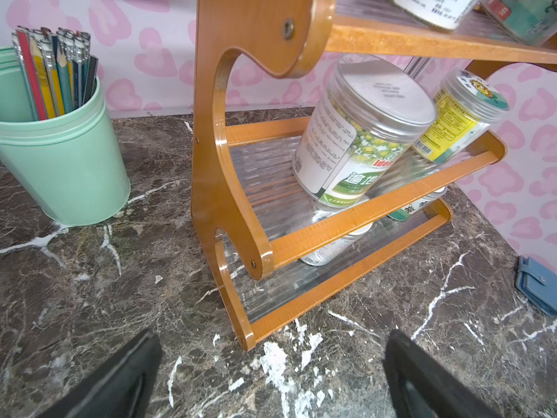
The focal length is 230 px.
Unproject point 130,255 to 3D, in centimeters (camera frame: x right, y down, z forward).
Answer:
(-19.3, 5.7, 29.8)

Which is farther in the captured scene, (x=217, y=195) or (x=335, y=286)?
(x=335, y=286)

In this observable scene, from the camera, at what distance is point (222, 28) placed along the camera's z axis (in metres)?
0.131

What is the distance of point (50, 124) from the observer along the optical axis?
188 mm

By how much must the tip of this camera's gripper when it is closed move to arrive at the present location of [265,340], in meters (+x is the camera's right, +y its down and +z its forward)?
(-0.014, 0.107, 0.205)

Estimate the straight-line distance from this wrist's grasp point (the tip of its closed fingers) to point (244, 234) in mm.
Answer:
93

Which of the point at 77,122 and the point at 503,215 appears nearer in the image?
the point at 77,122

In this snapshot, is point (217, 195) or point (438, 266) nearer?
point (217, 195)

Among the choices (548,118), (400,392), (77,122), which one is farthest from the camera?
(548,118)

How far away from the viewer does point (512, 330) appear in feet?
1.449

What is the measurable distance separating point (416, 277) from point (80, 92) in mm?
540

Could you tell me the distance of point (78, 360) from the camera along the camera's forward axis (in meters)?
0.233

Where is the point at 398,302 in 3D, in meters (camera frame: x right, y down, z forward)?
(0.198, 0.144, 0.393)

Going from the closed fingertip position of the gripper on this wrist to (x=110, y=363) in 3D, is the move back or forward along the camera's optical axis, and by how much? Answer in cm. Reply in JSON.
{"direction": "back", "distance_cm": 2.6}

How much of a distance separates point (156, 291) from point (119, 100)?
33.0cm

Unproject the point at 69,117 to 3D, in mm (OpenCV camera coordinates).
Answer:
(-181, -74, 195)

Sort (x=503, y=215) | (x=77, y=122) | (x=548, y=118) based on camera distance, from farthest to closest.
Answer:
(x=503, y=215)
(x=548, y=118)
(x=77, y=122)

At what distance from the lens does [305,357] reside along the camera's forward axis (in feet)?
1.001

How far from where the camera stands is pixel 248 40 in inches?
4.40

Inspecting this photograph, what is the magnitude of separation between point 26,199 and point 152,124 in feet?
0.680

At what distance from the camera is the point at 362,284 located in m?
0.389

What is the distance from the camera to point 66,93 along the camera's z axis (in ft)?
0.699

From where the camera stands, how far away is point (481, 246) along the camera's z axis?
0.537 metres

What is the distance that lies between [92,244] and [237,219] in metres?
0.233

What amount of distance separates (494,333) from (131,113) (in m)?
0.749

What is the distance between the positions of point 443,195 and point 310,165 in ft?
1.755

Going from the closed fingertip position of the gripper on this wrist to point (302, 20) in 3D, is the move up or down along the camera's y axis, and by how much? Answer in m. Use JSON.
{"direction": "up", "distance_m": 0.112}
